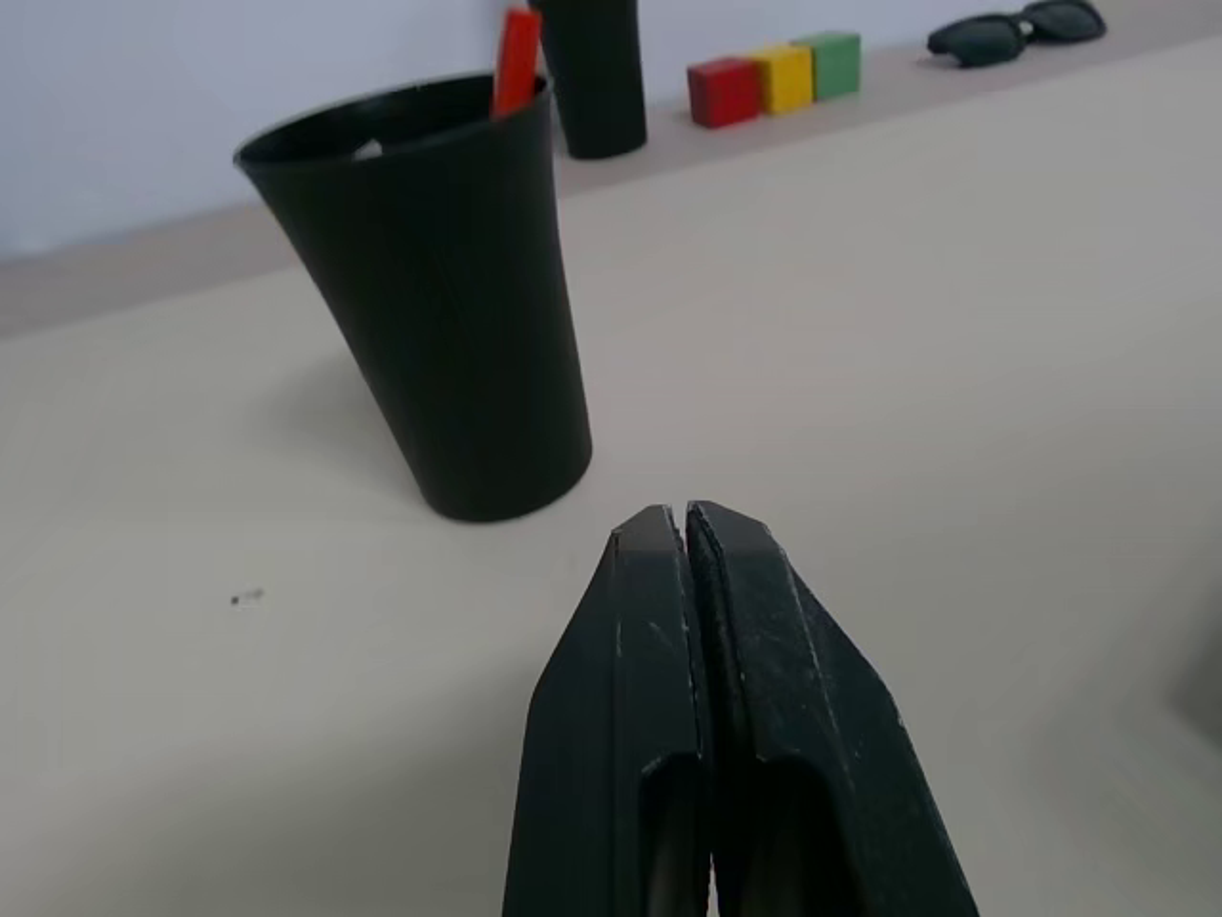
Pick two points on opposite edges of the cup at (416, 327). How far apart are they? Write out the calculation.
True size: about 12.6 cm
Edge pixels: (389, 93), (437, 510)
Apparent size = sqrt((437 - 389)^2 + (510 - 93)^2) = 420 px
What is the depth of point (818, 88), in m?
0.553
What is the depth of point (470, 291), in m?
0.191
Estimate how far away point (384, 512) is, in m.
0.239
